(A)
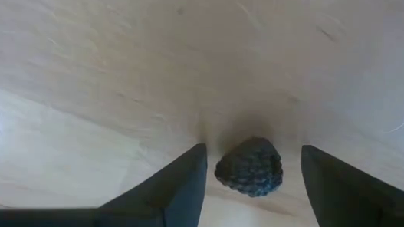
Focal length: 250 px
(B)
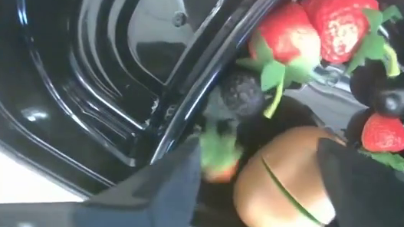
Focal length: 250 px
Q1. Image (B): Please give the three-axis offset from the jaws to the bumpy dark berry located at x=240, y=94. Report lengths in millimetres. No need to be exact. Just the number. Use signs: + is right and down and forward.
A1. -9, -25, 9

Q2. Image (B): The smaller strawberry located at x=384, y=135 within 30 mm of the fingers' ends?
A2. No

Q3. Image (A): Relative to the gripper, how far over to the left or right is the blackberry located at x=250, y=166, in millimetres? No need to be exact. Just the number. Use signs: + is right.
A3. -5

